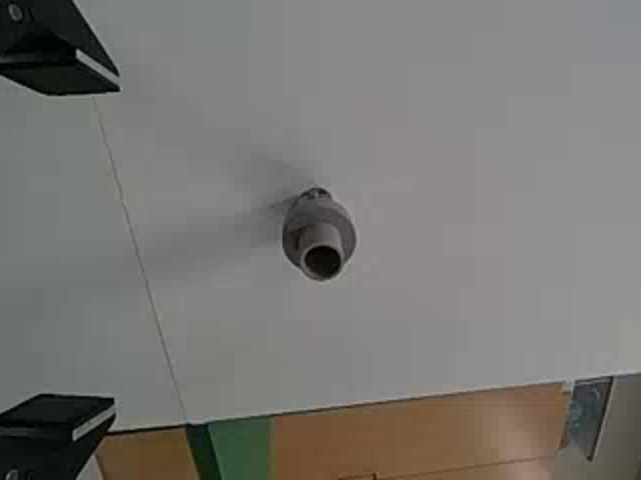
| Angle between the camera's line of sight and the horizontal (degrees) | 64° |
